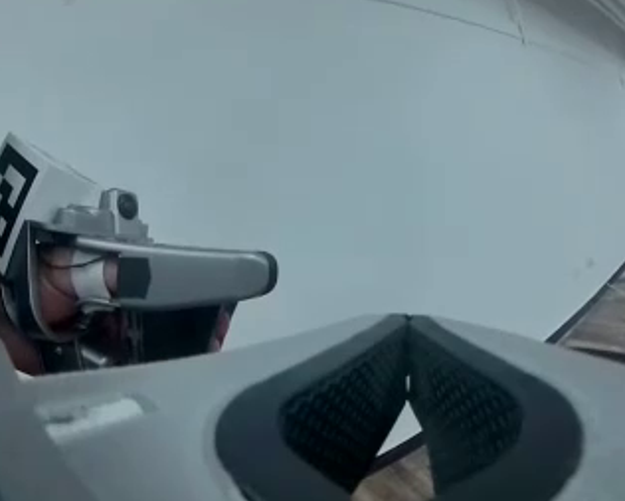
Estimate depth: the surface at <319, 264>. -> 110.6 centimeters.
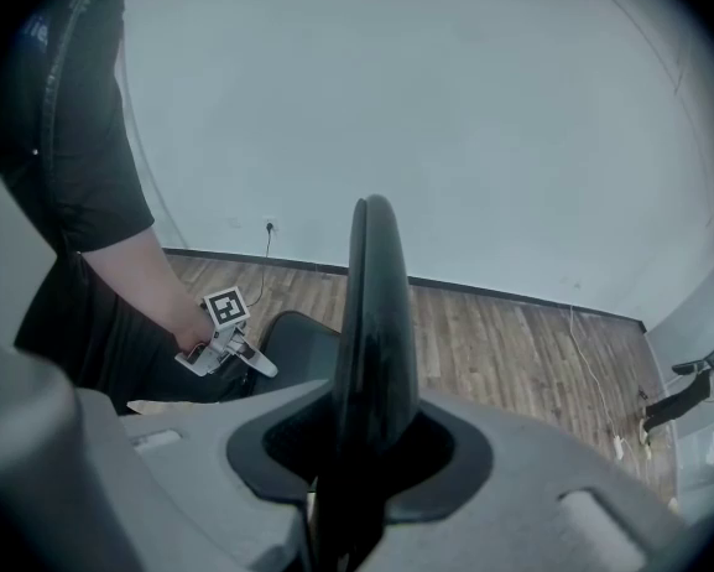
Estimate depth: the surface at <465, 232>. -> 94.7 centimeters.
